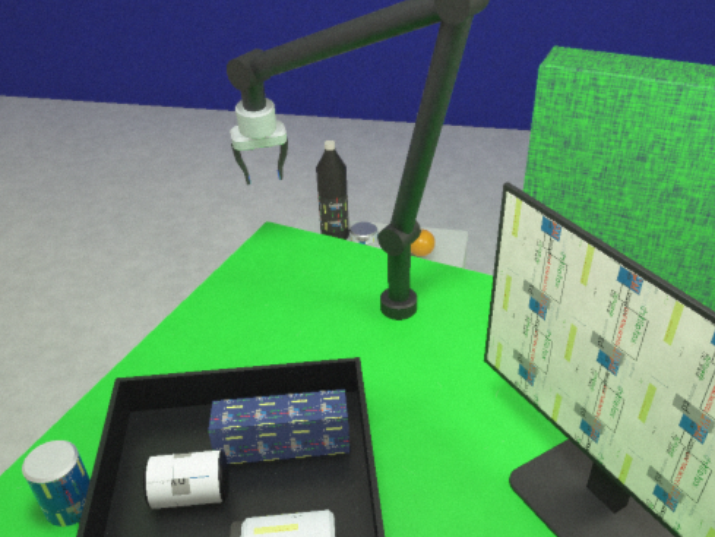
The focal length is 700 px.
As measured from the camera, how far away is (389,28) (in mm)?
1045

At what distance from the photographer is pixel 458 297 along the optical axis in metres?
1.405

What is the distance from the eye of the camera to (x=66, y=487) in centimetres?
96.0

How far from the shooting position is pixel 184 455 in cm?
101.0

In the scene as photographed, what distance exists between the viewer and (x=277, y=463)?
42.54 inches

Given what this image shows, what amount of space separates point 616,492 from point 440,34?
68.6 cm

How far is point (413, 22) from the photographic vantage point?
1.021m

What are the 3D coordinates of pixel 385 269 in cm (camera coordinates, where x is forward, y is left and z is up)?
(148.8, -5.9, -0.4)

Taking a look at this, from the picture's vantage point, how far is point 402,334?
132.0 cm

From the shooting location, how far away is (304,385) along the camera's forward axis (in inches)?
46.45

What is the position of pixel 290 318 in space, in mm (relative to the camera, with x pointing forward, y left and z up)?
(1369, 131, -98)

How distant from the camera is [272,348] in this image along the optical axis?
129.9cm

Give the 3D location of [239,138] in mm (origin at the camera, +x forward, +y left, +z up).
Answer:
(1320, 218, 239)
